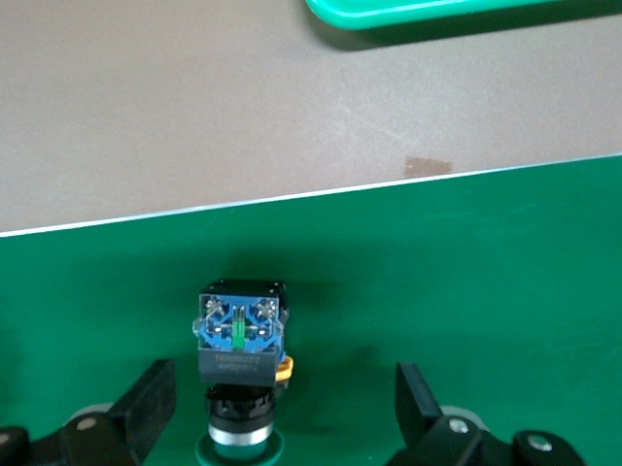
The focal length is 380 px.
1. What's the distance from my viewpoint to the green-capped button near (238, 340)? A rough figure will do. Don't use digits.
six inches
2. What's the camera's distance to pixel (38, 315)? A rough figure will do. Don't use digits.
seven inches
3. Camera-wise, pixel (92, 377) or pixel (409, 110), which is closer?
pixel (92, 377)
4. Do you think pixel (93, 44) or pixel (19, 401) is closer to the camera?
pixel (19, 401)
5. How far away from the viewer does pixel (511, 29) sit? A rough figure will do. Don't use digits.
nine inches
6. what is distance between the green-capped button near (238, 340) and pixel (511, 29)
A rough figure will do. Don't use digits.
nine inches
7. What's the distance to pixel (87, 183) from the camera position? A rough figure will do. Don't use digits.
ten inches
